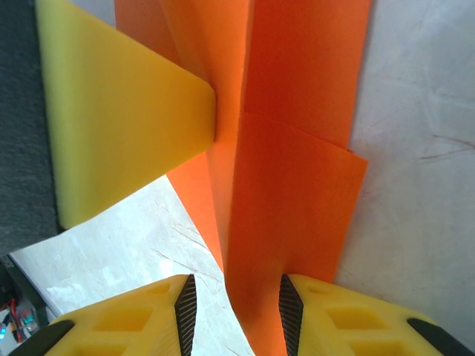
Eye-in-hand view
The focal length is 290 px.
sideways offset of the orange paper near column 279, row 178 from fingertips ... 0.011 meters to the right
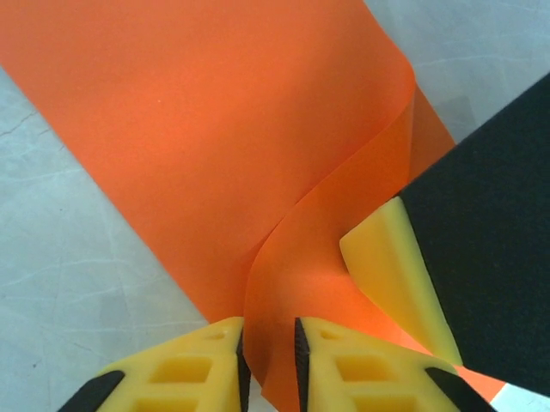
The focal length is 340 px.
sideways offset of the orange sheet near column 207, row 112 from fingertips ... 0.018 meters to the left
